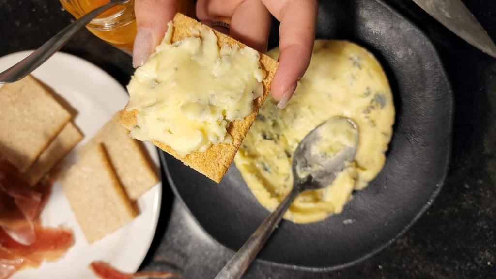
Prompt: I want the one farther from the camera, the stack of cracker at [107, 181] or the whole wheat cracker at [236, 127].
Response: stack of cracker

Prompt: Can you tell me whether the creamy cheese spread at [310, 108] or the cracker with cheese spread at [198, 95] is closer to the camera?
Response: cracker with cheese spread

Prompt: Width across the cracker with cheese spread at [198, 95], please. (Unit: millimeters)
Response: 57

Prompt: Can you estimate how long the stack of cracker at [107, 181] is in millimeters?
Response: 80

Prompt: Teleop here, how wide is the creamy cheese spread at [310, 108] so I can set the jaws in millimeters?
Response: 109

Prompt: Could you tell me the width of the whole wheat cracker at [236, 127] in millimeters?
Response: 63

